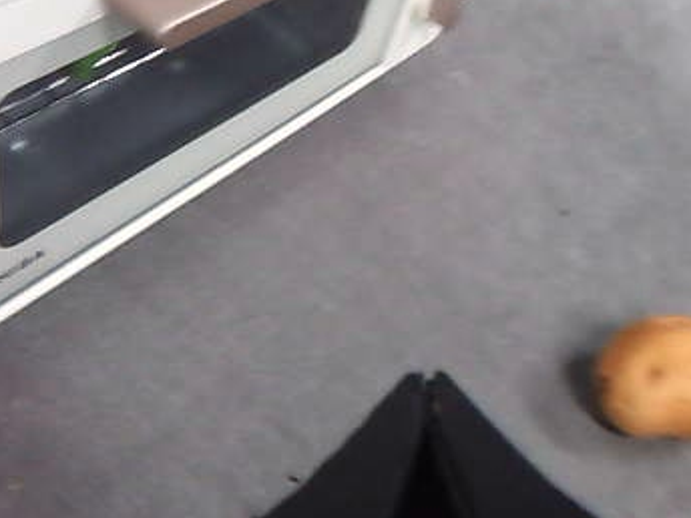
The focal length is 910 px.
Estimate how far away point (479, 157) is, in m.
0.58
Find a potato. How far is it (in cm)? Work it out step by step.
Position in the image: (685, 376)
Edge pixels: (683, 316), (683, 438)
Size in pixels = 438 - 316 = 122 px
Real size ~ 6.2 cm
Distance = focal length * real size / size in pixels = 910 * 6.2 / 122 = 46.2 cm
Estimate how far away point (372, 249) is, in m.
0.51
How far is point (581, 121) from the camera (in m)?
0.63
